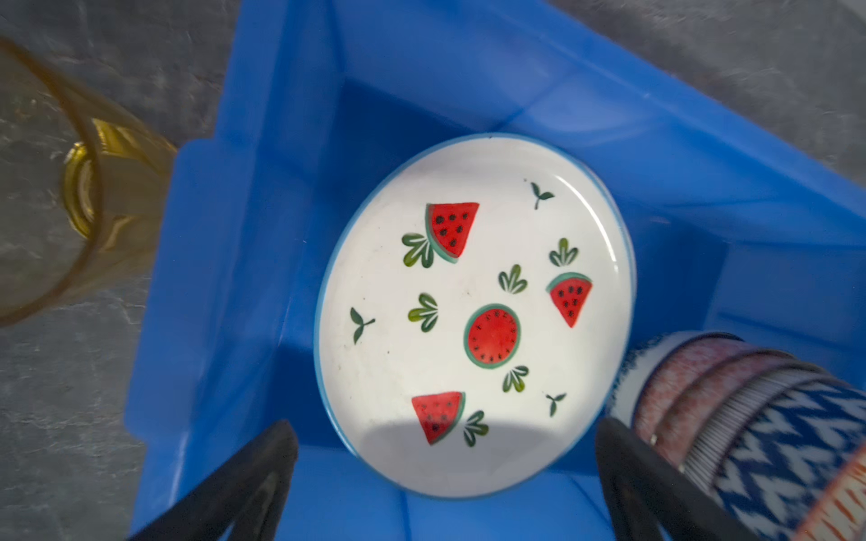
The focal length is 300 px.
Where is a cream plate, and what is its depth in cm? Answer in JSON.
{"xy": [473, 318], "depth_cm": 18.0}
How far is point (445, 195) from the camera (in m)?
0.16
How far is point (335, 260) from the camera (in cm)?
14.8
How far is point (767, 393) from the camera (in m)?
0.15
